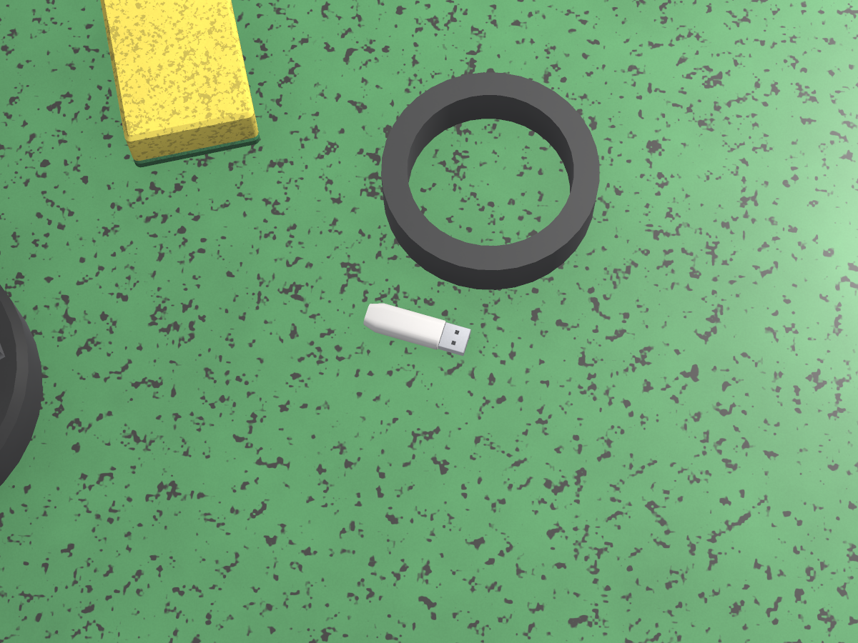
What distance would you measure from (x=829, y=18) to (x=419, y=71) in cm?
20.2

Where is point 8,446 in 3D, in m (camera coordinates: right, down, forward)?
(-0.180, 0.054, 0.713)

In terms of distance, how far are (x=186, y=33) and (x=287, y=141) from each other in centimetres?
6.8

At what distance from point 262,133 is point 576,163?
5.96 inches

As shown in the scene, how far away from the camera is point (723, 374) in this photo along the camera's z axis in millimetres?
748

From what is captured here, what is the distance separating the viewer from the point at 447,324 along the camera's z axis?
0.75 meters

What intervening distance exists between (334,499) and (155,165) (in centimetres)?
18.4

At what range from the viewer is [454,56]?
80.6 centimetres

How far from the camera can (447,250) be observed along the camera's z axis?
74.4cm

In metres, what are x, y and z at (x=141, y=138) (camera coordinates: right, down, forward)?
(-0.131, -0.084, 0.760)

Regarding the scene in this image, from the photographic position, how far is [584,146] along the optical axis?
76.2 centimetres

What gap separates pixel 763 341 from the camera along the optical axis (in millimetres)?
754

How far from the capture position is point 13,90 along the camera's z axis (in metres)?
0.80

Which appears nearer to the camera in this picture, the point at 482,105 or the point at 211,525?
the point at 211,525

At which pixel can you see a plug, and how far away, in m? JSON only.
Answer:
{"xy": [417, 328], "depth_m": 0.748}

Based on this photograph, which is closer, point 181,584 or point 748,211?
point 181,584

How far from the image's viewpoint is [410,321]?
0.75 m

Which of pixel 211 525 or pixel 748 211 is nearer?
pixel 211 525
